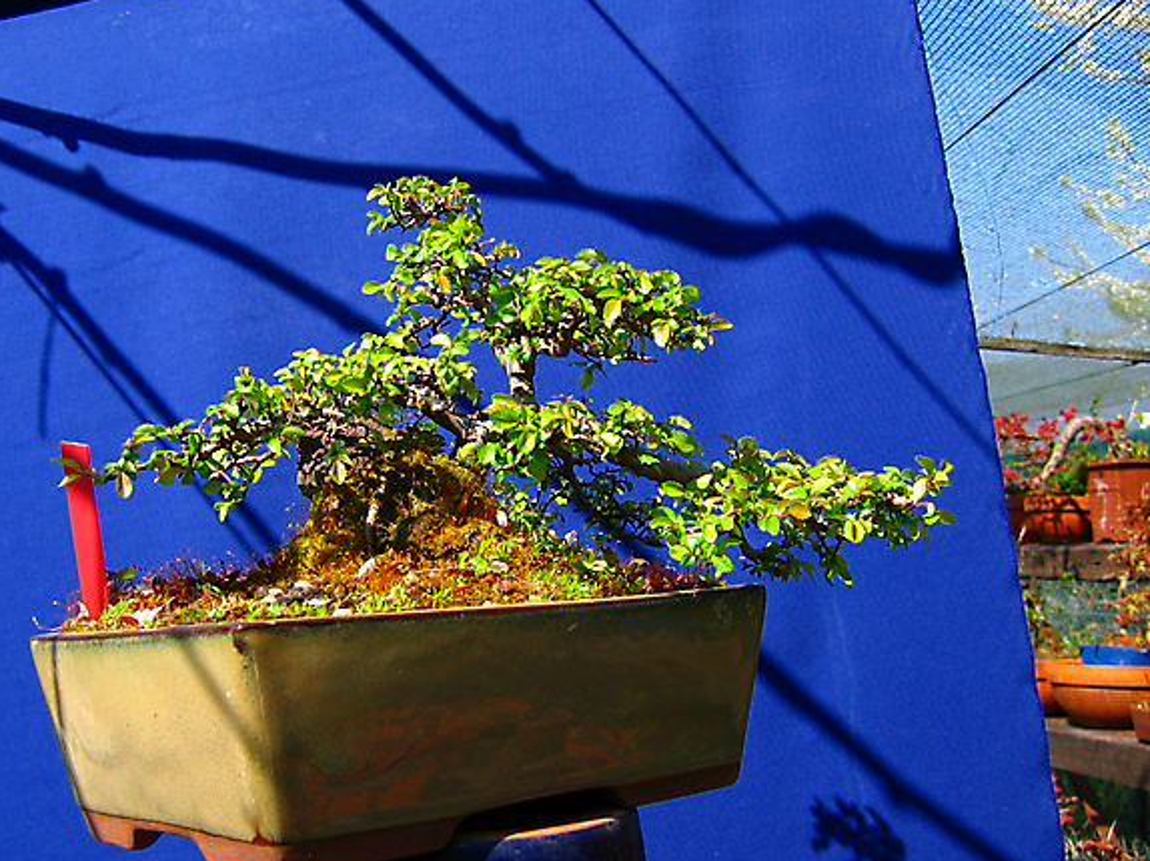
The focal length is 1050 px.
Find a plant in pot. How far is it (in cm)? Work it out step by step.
Location: (449, 577)
Edge pixels: (65, 753), (946, 465)
Size in pixels = sqrt((946 - 65)^2 + (753 - 465)^2) = 927 px
Real size: about 39.3 cm
Depth = focal length * real size / size in pixels = 1050 * 39.3 / 927 = 44.5 cm
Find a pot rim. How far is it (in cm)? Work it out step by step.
Location: (385, 613)
Edge pixels: (31, 637), (758, 583)
Size in pixels = sqrt((758 - 31)^2 + (637 - 583)^2) = 729 px
Real size: about 26.2 cm
Depth = focal length * real size / size in pixels = 1050 * 26.2 / 729 = 37.7 cm
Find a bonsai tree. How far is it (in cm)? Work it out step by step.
Location: (507, 435)
Edge pixels: (75, 471), (940, 489)
Size in pixels = sqrt((940 - 75)^2 + (489 - 471)^2) = 865 px
Real size: about 40.9 cm
Depth = focal length * real size / size in pixels = 1050 * 40.9 / 865 = 49.6 cm
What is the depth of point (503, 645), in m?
0.393
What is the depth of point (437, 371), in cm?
48.9
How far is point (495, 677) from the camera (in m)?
0.393
